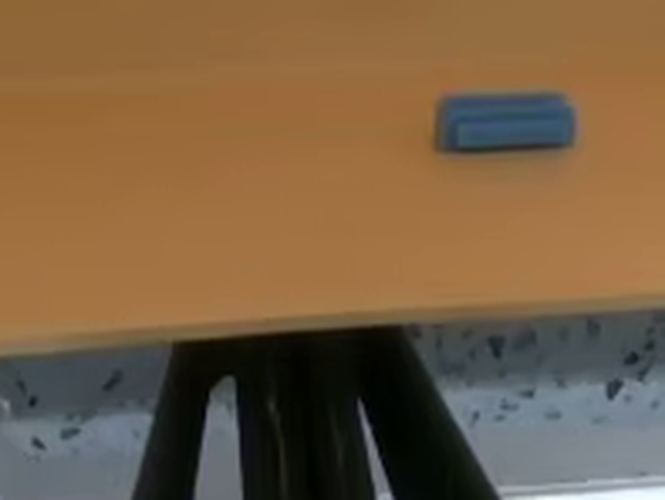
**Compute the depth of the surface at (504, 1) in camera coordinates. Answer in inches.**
5.4 in

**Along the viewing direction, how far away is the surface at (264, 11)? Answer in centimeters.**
13.2 cm

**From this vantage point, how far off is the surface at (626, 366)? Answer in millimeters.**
181 mm

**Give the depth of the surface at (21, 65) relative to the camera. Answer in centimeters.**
13.0 cm

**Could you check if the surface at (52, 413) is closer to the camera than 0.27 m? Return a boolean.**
true

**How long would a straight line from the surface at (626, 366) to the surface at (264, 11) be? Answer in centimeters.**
8.7 cm

